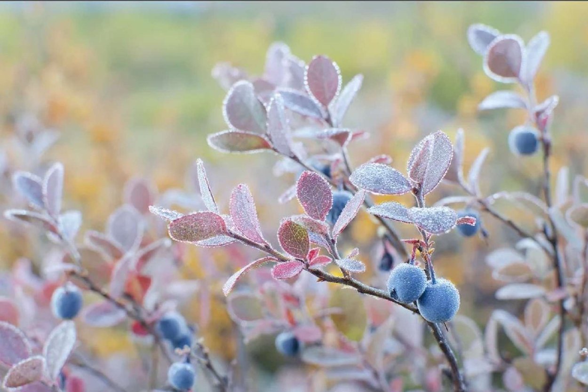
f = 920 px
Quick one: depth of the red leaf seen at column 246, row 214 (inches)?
7.2 inches

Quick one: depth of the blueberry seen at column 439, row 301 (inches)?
6.9 inches

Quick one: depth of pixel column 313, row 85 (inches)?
8.6 inches

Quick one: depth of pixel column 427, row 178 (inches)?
6.9 inches

